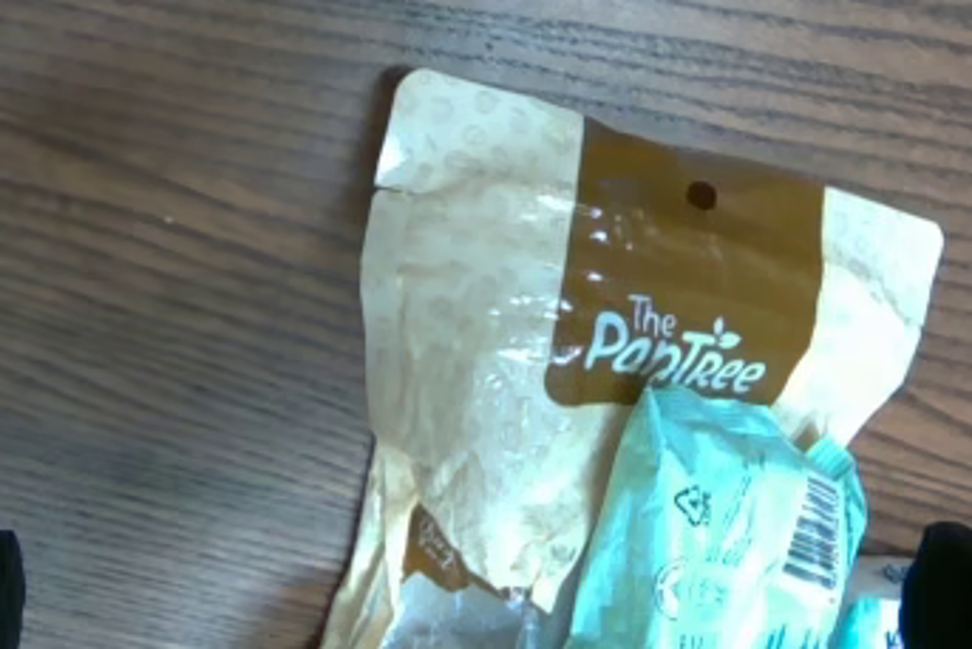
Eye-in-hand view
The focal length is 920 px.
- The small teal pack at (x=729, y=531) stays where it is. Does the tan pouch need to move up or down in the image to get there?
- down
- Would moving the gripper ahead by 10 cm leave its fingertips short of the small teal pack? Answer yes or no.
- no
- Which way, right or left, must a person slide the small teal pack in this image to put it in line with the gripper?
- left
